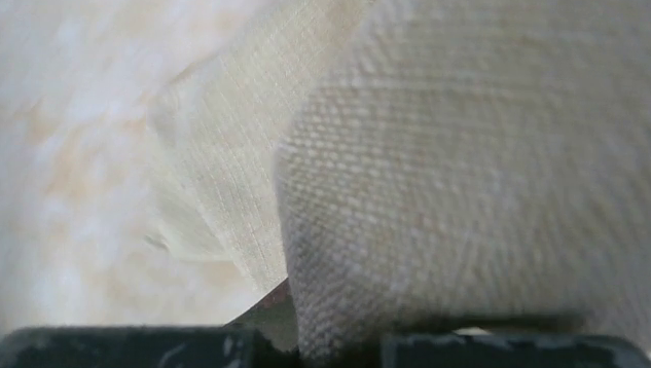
The distance from the camera to pixel (9, 320) exceeds that to pixel (206, 26) by 20.6 cm.
From pixel (133, 156) to pixel (233, 19) it is 11.7 cm.
The straight-line distance between pixel (79, 12) and pixel (32, 200) is 16.4 cm.
The depth of pixel (123, 97) is 27.2 cm.
From the lens, pixel (32, 200) is about 35.7 cm away.
Of the two, pixel (233, 19) and pixel (79, 12), the farther is pixel (79, 12).
Pixel (133, 156) lies at roughly 28.2 cm from the camera.
The straight-line distance between pixel (9, 320) and pixel (123, 97) is 29.9 cm.
